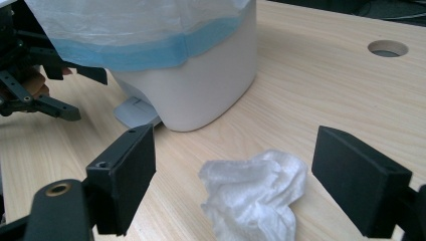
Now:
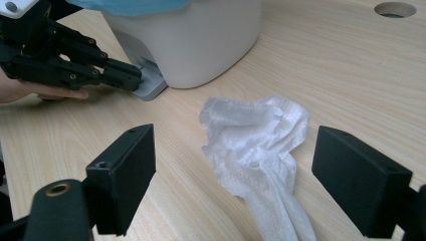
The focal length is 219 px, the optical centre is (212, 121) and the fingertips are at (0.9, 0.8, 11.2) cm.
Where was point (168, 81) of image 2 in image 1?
[167, 125]
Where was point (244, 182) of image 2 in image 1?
[244, 237]
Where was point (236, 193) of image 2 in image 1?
out of view
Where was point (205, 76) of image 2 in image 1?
[204, 119]
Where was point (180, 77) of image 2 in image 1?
[179, 122]
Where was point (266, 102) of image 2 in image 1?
[264, 157]
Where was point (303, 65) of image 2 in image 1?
[301, 107]
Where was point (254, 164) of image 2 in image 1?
[253, 222]
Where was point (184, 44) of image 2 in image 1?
[183, 94]
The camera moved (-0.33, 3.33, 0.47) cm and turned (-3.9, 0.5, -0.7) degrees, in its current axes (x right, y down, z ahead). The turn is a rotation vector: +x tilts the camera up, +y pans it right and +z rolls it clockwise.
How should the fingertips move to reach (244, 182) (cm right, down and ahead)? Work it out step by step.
In image 1: (244, 237)
Lens distortion: small
Without the rotation = (244, 237) rotated by (3.9, -0.5, 0.7) degrees = (240, 219)
Parallax in y = 219 - 182 = 37 px
Pixels from centre = 219 - 121 = 98 px
Depth = (focal length · move down - pixels from centre · move ahead) / parallax = (219 · 3.33 - 98 · 0.47) / 37 = (729.27 - 46.06) / 37 = 683.21 / 37 = 18.5 cm
Right of the camera = (x - centre x) · depth / focal length = (244 - 212) · 18.5 / 219 = 2.7 cm
Down from the camera = (y - centre y) · depth / focal length = (182 - 121) · 18.5 / 219 = 5.2 cm
From the fingertips = (right, down, depth) - fingertips = (2.7, 5.2, 18.5) - (0.9, 0.8, 11.2) = (1.8, 4.4, 7.3) cm
Between the fingers? no
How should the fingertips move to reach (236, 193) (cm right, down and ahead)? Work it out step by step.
In image 1: out of view, so can't triangulate
Depth by eye ≈ 16.6 cm
Right of the camera = (x - centre x) · depth / focal length = (236 - 212) · 16.6 / 219 = 1.8 cm
Down from the camera = (y - centre y) · depth / focal length = (193 - 121) · 16.6 / 219 = 5.5 cm
From the fingertips = (right, down, depth) - fingertips = (1.8, 5.5, 16.6) - (0.9, 0.8, 11.2) = (0.9, 4.7, 5.4) cm
Between the fingers? no
